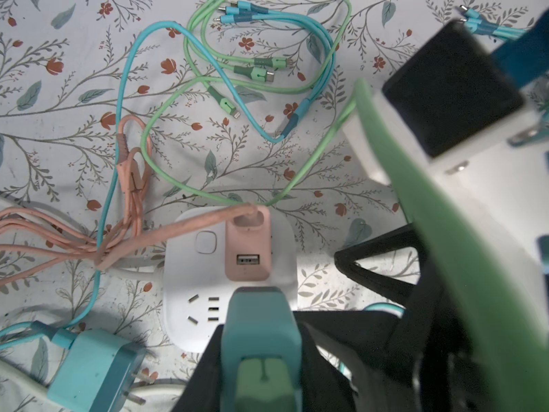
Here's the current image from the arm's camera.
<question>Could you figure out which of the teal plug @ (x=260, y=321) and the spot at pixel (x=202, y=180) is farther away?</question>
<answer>The spot at pixel (x=202, y=180).</answer>
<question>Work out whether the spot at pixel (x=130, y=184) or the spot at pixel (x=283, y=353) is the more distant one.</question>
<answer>The spot at pixel (x=130, y=184).</answer>
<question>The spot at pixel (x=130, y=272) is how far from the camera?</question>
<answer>~18.6 centimetres.</answer>
